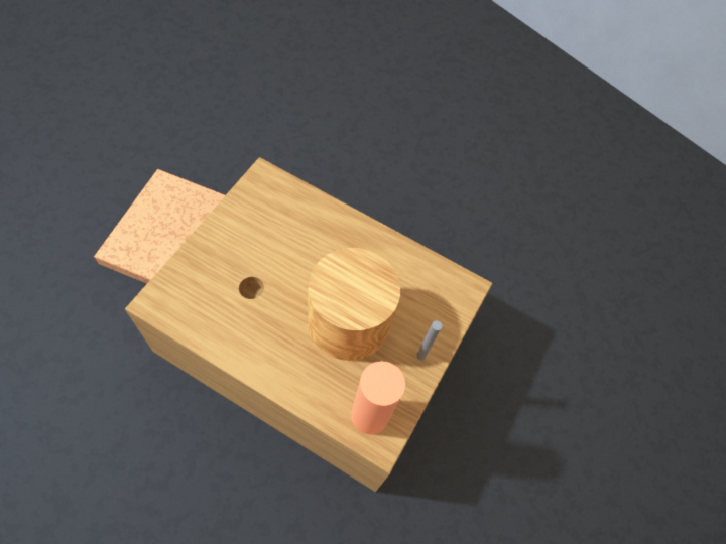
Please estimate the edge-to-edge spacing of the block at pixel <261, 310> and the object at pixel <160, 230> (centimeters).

1 cm

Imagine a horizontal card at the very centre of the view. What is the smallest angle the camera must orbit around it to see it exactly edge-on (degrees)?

62°

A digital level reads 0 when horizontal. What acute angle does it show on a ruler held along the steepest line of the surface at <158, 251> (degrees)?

0°

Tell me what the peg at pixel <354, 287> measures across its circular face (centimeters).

4 cm

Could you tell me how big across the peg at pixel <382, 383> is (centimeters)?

2 cm

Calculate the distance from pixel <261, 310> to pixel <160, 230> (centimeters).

12 cm

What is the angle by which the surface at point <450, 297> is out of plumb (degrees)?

90°

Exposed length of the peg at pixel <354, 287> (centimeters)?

4 cm

